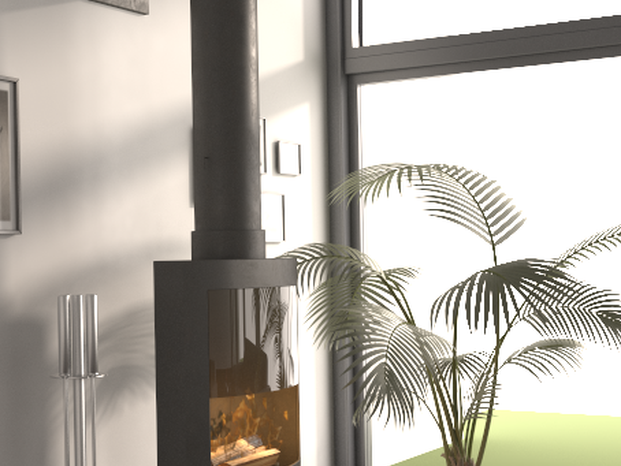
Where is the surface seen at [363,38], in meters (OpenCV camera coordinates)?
(0.28, -1.06, 6.67)

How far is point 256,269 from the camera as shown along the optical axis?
4528mm

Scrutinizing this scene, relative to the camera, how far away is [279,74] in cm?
616

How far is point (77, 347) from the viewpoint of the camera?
4.16 m

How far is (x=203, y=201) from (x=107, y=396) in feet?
3.02

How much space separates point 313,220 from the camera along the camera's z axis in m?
6.44

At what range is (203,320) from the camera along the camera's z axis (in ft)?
14.3

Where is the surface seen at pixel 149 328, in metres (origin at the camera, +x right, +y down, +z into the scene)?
(-0.69, 0.41, 5.13)

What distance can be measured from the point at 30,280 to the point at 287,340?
3.34 ft

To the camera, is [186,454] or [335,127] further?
[335,127]

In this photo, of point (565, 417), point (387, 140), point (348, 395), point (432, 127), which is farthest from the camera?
point (565, 417)

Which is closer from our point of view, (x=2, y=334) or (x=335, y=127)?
(x=2, y=334)

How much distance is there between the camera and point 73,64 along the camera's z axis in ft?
15.5

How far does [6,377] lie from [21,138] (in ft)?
2.92

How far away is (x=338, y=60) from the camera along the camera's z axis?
655cm

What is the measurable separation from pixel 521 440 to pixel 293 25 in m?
3.36

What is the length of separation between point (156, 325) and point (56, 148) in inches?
32.6

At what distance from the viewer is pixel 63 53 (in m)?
4.69

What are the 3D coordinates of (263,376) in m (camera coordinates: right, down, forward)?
(-0.18, 0.54, 4.54)

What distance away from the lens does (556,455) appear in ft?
24.5

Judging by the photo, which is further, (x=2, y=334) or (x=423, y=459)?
(x=423, y=459)

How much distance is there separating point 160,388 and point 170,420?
0.12 metres

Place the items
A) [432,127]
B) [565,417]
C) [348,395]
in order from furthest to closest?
[565,417], [432,127], [348,395]
